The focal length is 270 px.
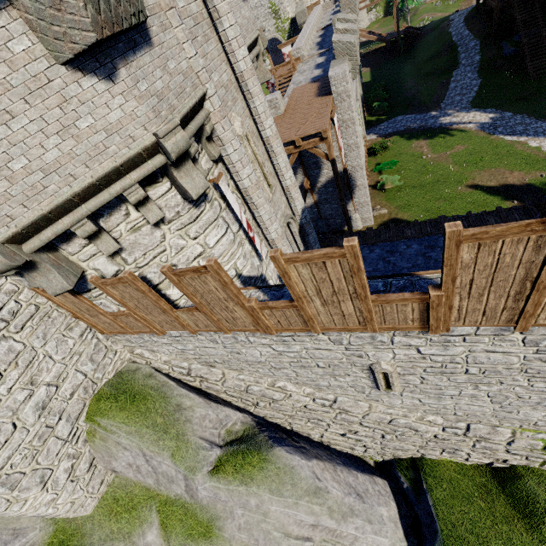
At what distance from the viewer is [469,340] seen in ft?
14.8

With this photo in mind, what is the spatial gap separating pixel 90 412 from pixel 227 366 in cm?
369

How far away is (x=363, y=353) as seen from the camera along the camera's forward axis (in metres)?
5.62

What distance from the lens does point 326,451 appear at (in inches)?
395

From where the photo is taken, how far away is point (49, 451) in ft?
21.1

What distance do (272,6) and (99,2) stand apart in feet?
149

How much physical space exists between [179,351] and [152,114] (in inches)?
230

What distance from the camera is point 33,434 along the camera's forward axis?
6199mm

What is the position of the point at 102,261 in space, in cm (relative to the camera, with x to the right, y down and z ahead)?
(-348, -24, 559)

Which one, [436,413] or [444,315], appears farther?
[436,413]

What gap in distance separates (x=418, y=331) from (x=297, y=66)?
25.5 m

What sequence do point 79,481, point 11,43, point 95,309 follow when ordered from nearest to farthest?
1. point 11,43
2. point 95,309
3. point 79,481

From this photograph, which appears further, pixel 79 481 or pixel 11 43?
pixel 79 481

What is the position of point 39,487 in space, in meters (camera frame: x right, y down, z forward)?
(-5.30, 4.88, 6.20)

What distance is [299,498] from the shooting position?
7.57 metres

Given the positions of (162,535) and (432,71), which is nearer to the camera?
(162,535)

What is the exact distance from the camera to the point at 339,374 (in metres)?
6.75

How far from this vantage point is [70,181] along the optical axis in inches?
169

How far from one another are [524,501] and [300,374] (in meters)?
7.79

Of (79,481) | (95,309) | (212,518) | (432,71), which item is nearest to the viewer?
(95,309)

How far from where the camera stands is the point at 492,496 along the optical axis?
848 centimetres

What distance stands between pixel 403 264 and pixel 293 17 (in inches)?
1650

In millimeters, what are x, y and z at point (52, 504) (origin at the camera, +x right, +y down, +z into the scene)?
(-5235, 5498, 6480)
